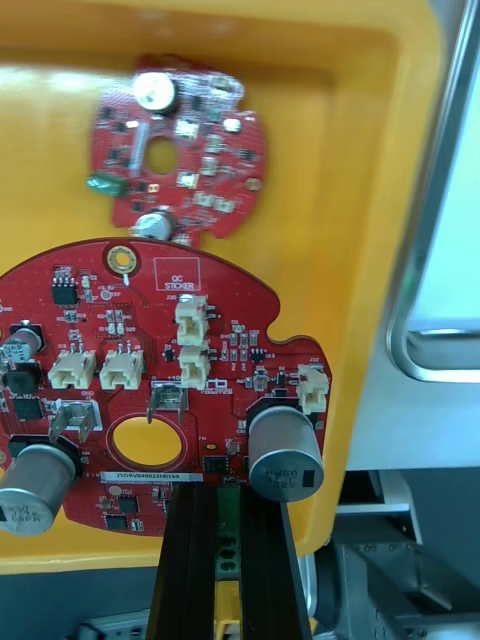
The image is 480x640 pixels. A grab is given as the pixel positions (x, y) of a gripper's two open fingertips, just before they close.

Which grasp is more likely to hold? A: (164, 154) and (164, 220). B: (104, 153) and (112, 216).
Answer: B

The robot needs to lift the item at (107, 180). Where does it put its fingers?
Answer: [[109, 214], [112, 153]]

